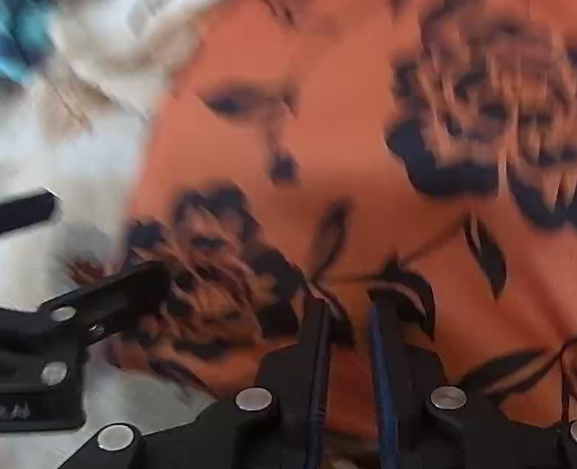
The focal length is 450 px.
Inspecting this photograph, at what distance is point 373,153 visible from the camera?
0.132 meters

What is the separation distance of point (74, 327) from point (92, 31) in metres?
0.396

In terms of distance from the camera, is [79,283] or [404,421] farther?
[79,283]

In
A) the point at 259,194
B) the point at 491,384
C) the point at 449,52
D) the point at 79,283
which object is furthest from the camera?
the point at 79,283

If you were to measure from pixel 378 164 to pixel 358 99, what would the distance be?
0.083 feet

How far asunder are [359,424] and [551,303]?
6.6 cm

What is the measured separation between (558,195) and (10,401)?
164mm

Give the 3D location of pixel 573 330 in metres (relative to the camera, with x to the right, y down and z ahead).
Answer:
(0.072, 0.027, 0.098)

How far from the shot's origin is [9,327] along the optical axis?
126 mm

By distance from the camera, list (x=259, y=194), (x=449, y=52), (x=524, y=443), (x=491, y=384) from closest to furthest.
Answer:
(x=524, y=443) < (x=491, y=384) < (x=449, y=52) < (x=259, y=194)

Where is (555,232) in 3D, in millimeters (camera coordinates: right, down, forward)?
(69, 1, 104)

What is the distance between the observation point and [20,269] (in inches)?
11.29

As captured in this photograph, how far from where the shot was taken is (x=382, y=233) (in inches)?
5.12

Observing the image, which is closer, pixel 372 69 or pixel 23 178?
pixel 372 69

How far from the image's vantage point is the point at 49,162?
0.333 meters

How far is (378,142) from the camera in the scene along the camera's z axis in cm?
13.2

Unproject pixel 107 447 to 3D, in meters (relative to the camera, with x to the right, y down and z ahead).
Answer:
(-0.033, 0.039, 0.071)

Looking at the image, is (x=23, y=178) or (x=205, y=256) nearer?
(x=205, y=256)

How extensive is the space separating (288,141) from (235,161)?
2.1cm

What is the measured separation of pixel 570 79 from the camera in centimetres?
10.7

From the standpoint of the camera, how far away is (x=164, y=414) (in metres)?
0.179

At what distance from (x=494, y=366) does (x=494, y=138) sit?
0.063m

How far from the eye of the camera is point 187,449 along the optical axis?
0.069 meters
